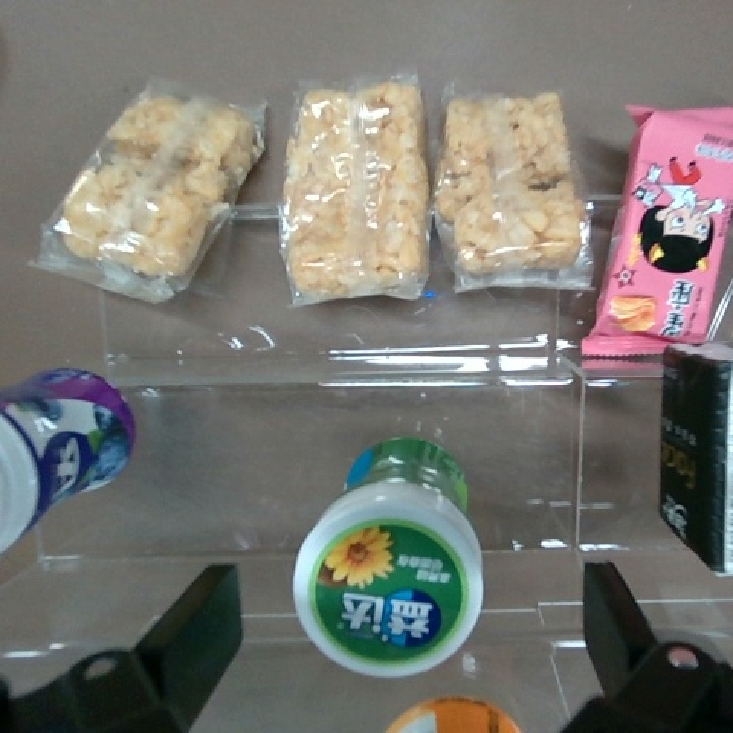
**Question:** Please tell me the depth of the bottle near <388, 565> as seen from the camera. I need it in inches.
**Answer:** 6.6 in.

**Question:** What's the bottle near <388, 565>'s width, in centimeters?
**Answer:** 5.3 cm.

